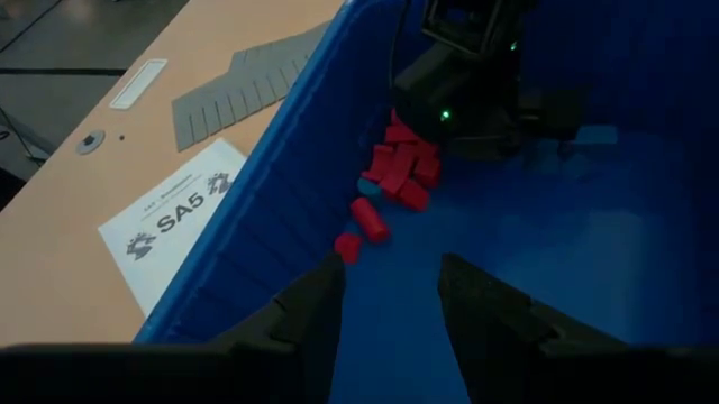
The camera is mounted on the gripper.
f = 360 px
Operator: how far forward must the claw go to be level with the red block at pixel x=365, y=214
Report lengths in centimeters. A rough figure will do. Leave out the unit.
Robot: 36
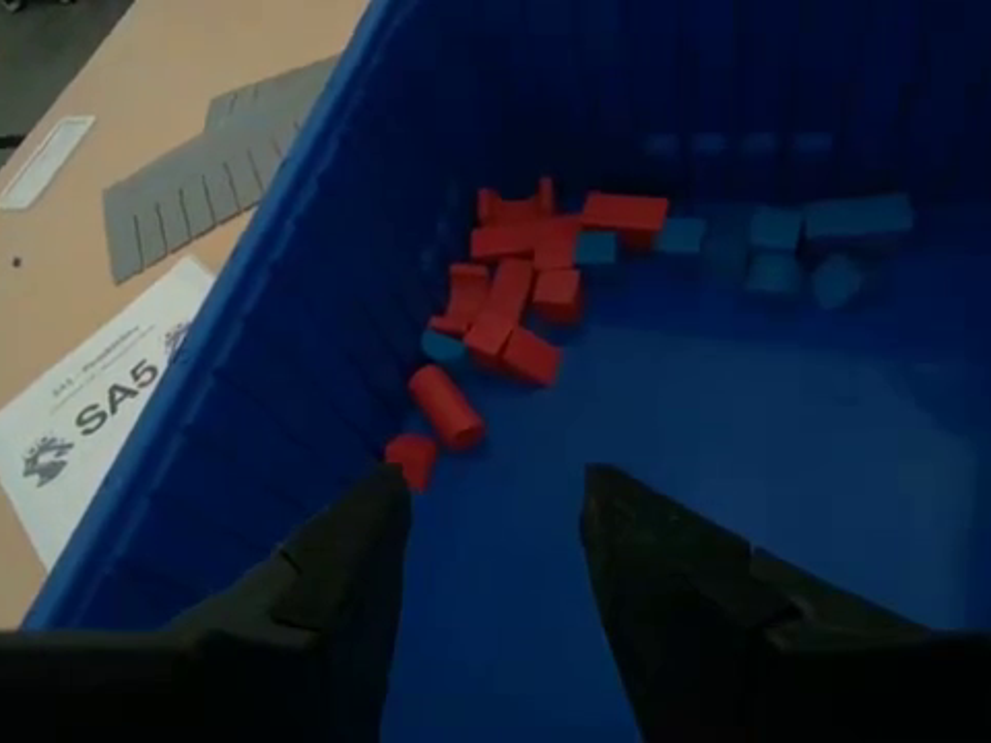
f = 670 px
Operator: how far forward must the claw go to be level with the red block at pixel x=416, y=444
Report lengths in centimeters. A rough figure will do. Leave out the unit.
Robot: 33
